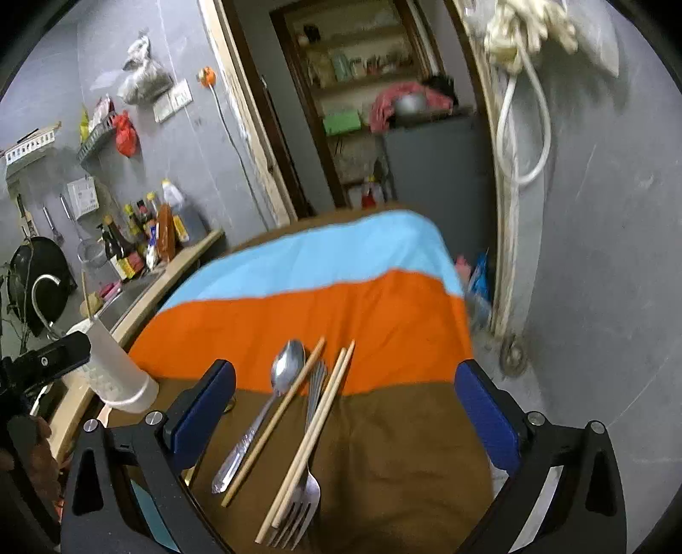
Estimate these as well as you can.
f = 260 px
**The spot at 193,319 — depth?**
364 millimeters

**What's the range from the camera to the spot at 244,205?**
776 millimeters

**Checking: how far is the spot at 362,352 from my camera right now?**
247 millimeters

